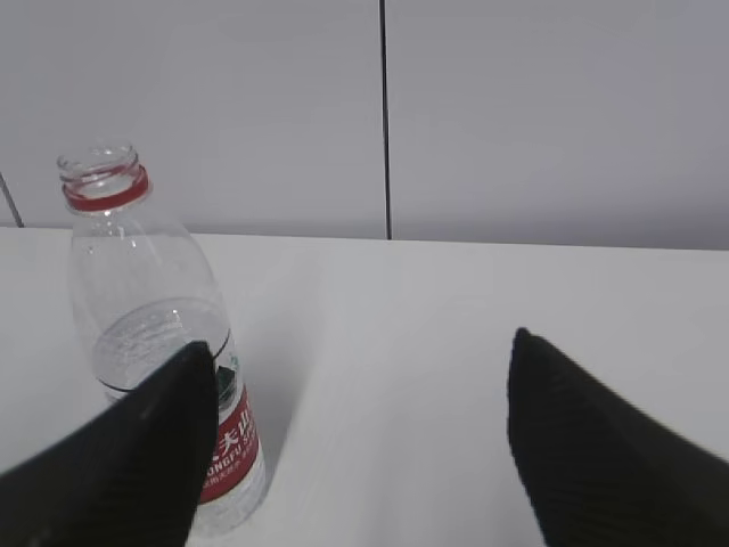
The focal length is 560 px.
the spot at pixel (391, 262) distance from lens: 53.4cm.
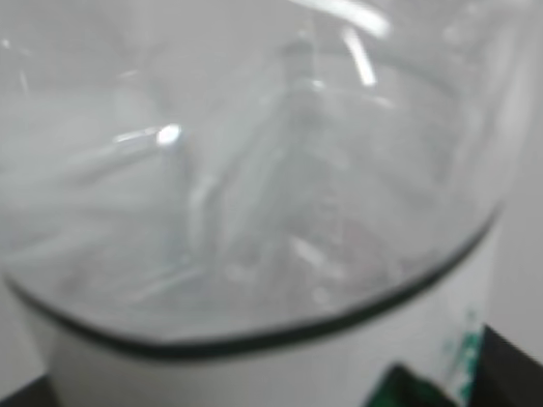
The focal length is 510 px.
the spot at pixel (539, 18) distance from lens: 32.0cm.
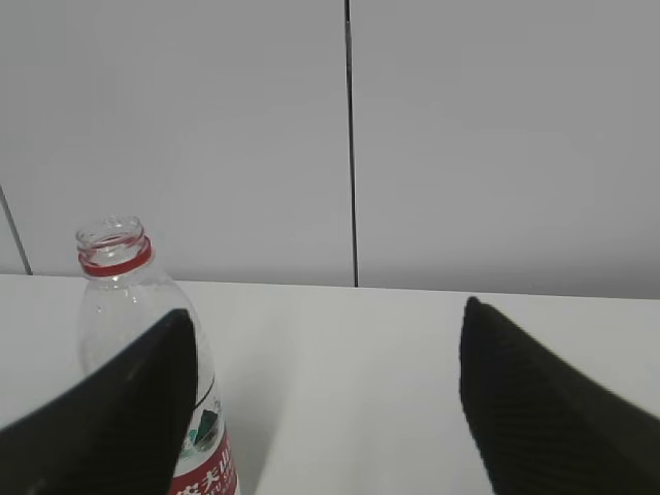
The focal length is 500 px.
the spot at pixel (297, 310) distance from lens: 54.2cm.
